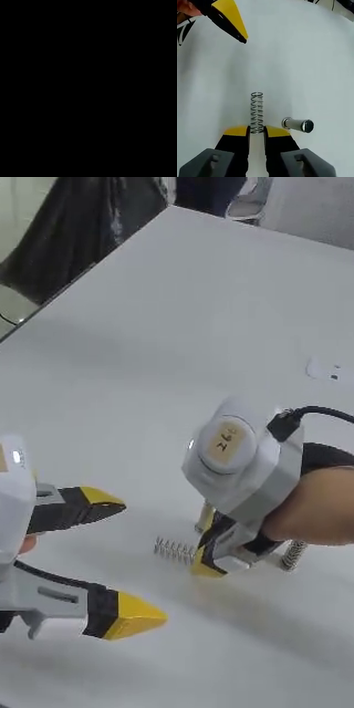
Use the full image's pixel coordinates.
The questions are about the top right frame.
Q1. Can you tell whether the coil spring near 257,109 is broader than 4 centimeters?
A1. no

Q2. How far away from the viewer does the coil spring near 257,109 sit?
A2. It's roughly 13.2 centimeters from the lens.

